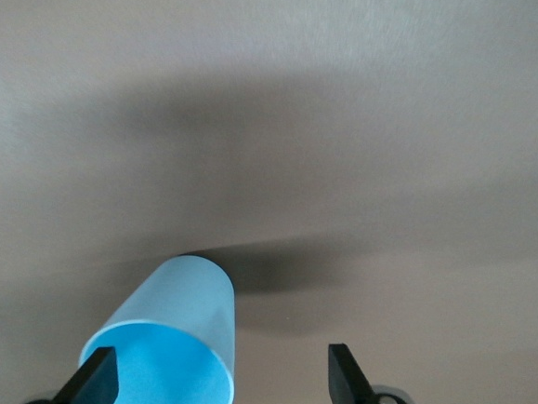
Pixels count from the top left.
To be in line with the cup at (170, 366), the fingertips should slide 4 cm to the left.
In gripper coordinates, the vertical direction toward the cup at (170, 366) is down.
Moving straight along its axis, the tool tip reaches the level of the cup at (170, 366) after 6 cm.
